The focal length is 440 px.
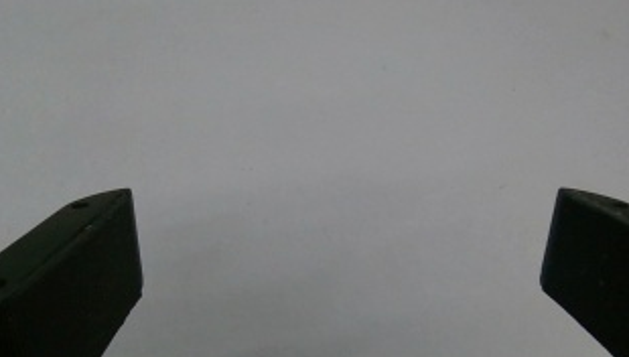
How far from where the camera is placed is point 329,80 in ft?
0.689

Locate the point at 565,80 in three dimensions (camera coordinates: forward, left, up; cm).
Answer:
(24.6, -13.8, 5.4)

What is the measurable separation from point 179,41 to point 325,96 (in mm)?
72

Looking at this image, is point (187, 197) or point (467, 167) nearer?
point (187, 197)

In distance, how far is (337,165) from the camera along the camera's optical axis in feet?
0.601

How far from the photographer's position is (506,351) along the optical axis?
152 millimetres

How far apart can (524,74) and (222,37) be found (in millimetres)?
161

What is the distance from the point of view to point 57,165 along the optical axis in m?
0.159

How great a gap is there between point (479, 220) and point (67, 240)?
156 millimetres

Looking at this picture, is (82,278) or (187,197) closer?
(82,278)

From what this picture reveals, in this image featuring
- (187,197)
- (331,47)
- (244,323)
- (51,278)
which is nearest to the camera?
(51,278)

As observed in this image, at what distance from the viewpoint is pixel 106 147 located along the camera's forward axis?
16.7cm

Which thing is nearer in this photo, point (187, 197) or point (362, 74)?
point (187, 197)

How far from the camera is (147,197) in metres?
0.159

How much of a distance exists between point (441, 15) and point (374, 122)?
99 mm

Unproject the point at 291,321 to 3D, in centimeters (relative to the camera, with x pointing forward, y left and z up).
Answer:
(14.3, 0.8, -4.7)

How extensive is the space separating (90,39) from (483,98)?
7.37 inches

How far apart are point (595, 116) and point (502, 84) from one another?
2.08 inches

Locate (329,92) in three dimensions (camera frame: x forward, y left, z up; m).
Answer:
(0.205, -0.007, 0.039)

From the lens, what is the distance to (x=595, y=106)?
0.239 metres

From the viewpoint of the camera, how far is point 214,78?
197 mm

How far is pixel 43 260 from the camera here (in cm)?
6.5

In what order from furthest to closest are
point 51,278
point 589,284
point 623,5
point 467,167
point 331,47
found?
point 623,5, point 331,47, point 467,167, point 589,284, point 51,278
